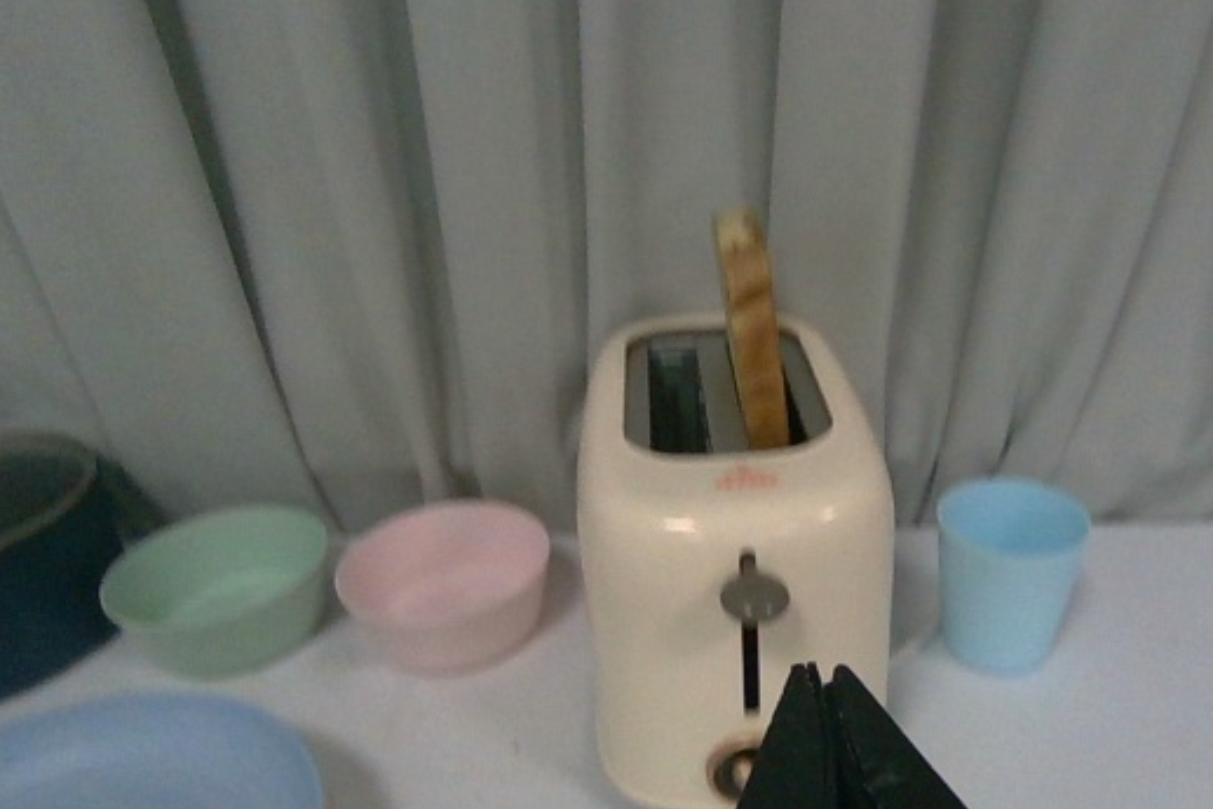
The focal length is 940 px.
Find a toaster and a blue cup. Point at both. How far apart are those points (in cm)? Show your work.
Toaster: pixel (735, 561), depth ~ 34.1 cm
Blue cup: pixel (1012, 531), depth ~ 50.7 cm
Offset in the image plane ~ 15.5 cm
Depth offset = 50.7 - 34.1 = 16.6 cm
Distance = sqrt(offset in the image plane**2 + depth offset**2) = sqrt(15.5**2 + 16.6**2) = 22.7 cm
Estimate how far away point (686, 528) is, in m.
0.34
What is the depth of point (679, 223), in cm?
49.2
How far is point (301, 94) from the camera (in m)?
0.46
